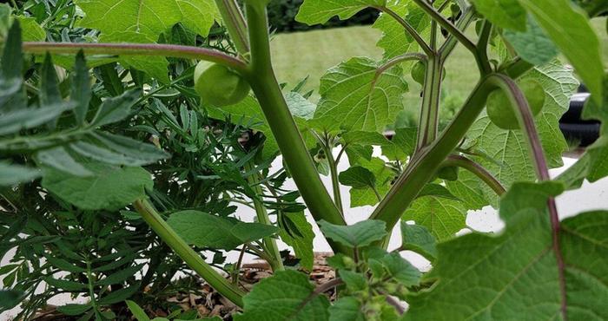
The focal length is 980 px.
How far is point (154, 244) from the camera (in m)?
0.545
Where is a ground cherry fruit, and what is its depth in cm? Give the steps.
Location: (219, 84)
Edges: (194, 74), (246, 96)
Size in pixels = √((246 - 194)² + (96 - 74)²) = 56 px
True size ≈ 2.4 cm
Distance from the camera = focal length × true size / size in pixels = 980 × 2.4 / 56 = 42.0 cm
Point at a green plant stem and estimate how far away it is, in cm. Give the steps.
Location: (137, 51)
Edges: (24, 44), (245, 63)
Size in pixels = √((245 - 24)² + (63 - 44)²) = 222 px
True size ≈ 8.9 cm
Distance from the camera = focal length × true size / size in pixels = 980 × 8.9 / 222 = 39.3 cm
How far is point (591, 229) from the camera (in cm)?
35.5
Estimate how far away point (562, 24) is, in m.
0.311
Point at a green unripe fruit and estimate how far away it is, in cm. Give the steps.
Location: (505, 108)
Edges: (488, 116), (544, 90)
Size in pixels = √((544 - 488)² + (116 - 90)²) = 62 px
True size ≈ 2.5 cm
Distance from the camera = focal length × true size / size in pixels = 980 × 2.5 / 62 = 39.5 cm
